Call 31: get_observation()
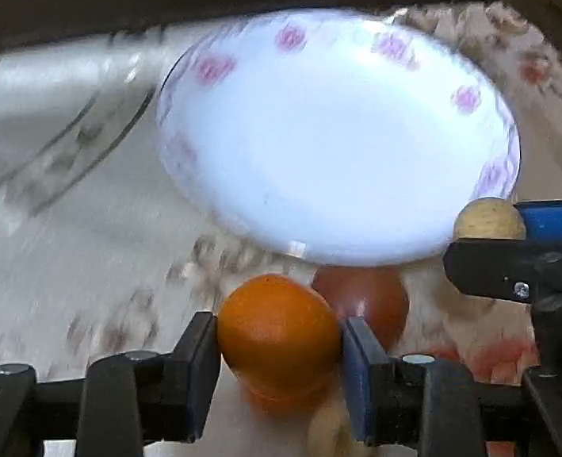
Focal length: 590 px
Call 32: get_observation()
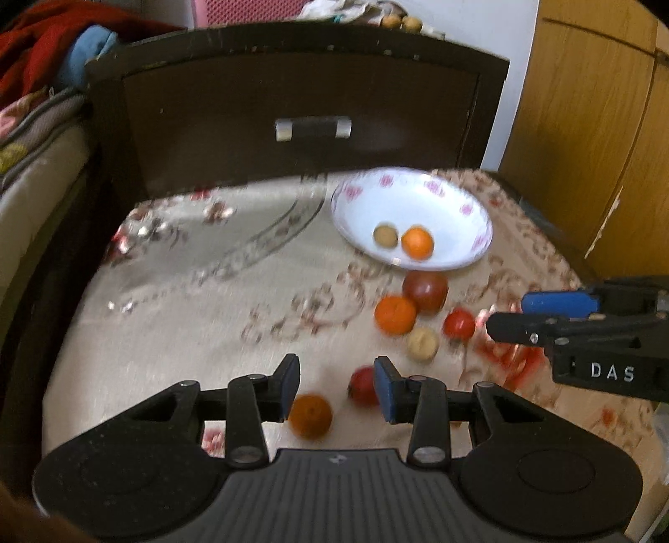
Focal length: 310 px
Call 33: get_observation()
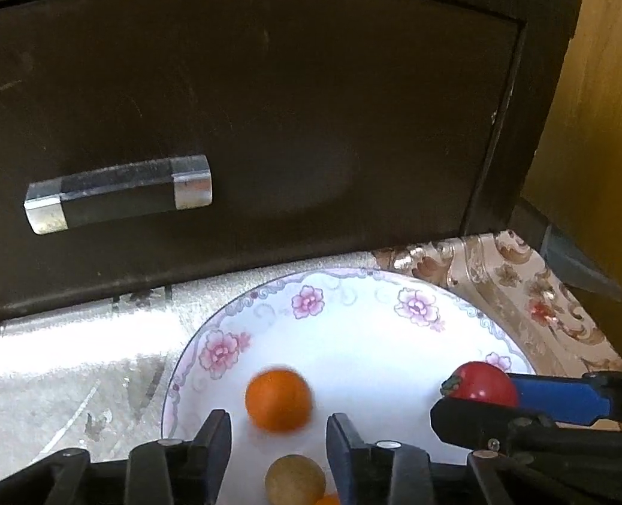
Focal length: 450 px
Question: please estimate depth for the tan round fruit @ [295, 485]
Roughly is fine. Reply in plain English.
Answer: Looks like 6 inches.

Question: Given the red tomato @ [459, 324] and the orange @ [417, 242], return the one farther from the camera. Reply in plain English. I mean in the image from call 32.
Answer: The orange, I'd say.

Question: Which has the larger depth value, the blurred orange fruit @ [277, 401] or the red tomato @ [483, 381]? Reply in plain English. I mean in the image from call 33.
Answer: The blurred orange fruit is further.

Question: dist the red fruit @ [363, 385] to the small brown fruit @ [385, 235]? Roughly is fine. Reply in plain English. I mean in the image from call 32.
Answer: It's about 6 inches.

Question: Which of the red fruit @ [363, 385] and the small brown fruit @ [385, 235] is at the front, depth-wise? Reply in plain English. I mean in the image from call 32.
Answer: Pretty sure it's the red fruit.

